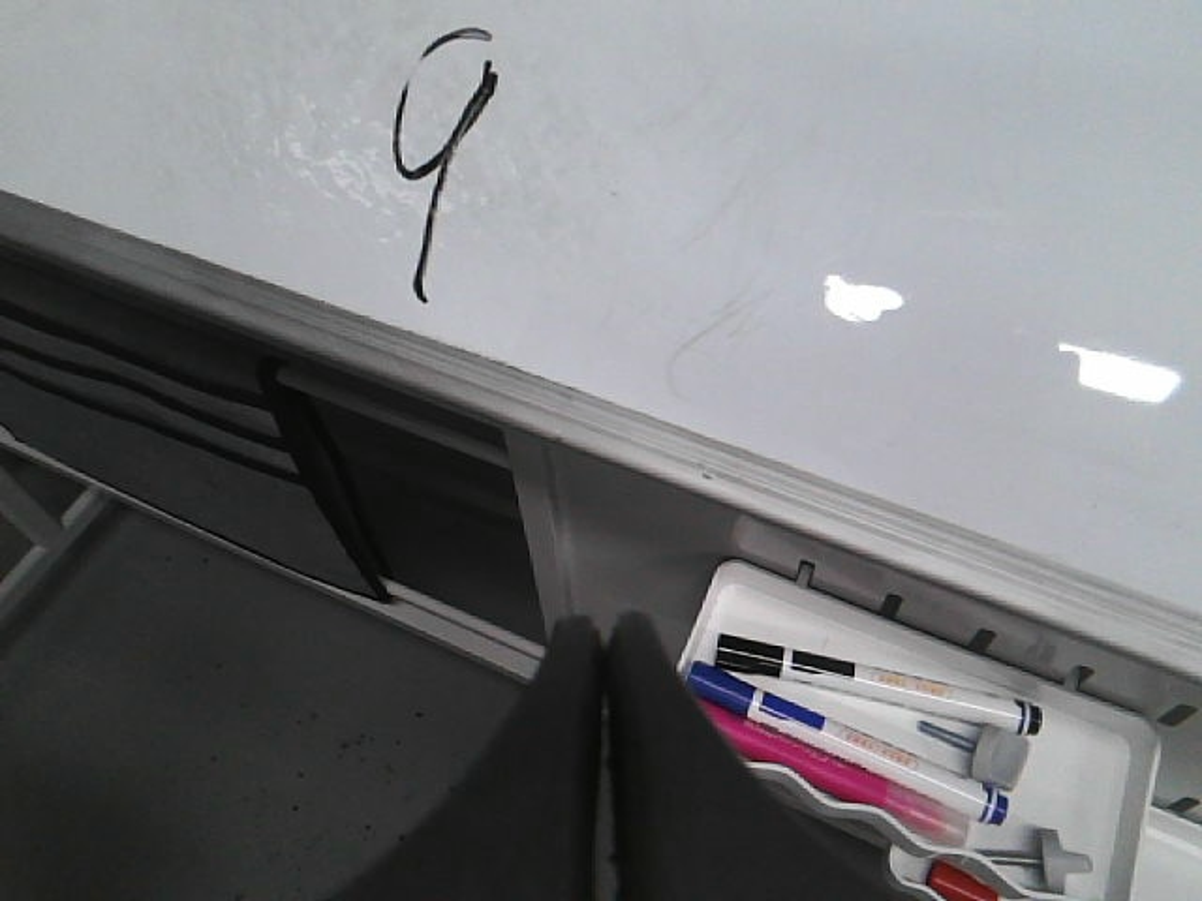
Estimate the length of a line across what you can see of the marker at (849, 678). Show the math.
True size: about 14.3 cm
Edges: (718, 649), (1040, 721)
Apparent size = sqrt((1040 - 718)^2 + (721 - 649)^2) = 330 px
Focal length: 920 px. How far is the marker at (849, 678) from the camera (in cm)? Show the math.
Depth = focal length * true size / apparent size = 920 * 14.3 / 330 = 39.9 cm
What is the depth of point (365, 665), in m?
1.176
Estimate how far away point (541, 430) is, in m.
0.329
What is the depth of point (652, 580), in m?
0.502
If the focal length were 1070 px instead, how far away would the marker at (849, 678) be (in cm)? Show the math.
Depth = focal length * true size / apparent size = 1070 * 14.3 / 330 = 46.4 cm
